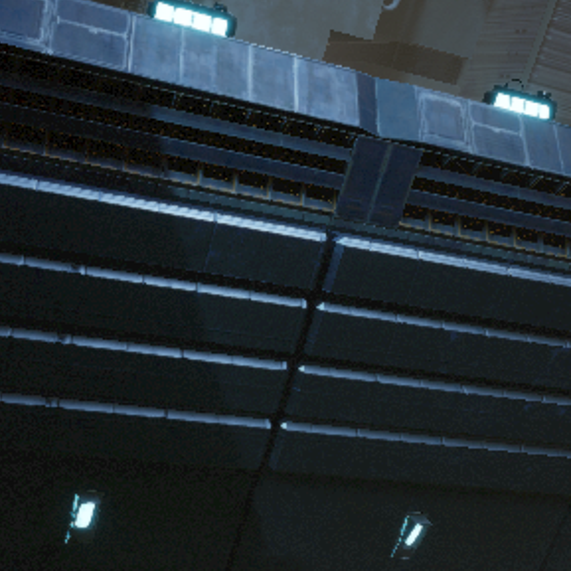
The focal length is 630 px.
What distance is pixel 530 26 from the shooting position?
72.8ft

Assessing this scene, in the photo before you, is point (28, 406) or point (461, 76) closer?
point (28, 406)

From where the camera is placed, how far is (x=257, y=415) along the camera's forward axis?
30.7ft

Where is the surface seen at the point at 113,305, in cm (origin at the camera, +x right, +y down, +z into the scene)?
(-221, 25, 777)

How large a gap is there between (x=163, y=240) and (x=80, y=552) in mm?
4958

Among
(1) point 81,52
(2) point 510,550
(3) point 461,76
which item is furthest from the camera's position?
(3) point 461,76

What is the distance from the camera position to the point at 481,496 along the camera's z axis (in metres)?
11.6

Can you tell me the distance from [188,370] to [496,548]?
22.9 feet

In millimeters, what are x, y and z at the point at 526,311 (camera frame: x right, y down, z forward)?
(3402, 347, 10235)

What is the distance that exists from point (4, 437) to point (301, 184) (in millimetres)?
5211

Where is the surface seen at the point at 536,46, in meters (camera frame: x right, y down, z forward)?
(7.64, -7.61, 21.65)

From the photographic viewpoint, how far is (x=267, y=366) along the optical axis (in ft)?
29.4

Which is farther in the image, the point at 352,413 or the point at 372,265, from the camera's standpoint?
the point at 352,413

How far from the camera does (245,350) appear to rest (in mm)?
8959

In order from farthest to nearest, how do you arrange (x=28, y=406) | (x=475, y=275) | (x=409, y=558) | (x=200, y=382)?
1. (x=409, y=558)
2. (x=475, y=275)
3. (x=200, y=382)
4. (x=28, y=406)

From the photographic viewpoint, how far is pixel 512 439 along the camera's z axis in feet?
36.5

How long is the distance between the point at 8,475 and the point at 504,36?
21.6 meters

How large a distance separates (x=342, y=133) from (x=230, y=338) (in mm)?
3156

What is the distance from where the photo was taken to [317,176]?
8.71m

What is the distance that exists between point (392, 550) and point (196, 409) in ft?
15.2

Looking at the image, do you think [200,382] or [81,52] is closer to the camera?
[81,52]

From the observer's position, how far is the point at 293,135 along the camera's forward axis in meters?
8.62

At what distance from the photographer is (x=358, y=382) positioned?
9584 mm
